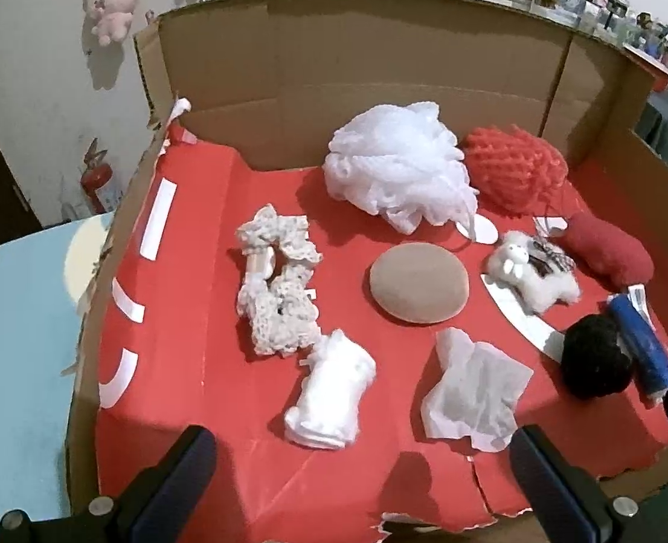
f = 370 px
* **the open cardboard box at (362, 44) depth value:** 8.2 in
* **farther one between point (225, 230) and point (138, 446):** point (225, 230)
* **point (252, 315) depth (from camera):** 6.3 in
* **which farther point (167, 474) vs point (126, 307):** point (126, 307)
* **point (267, 497) depth (from camera):** 5.1 in
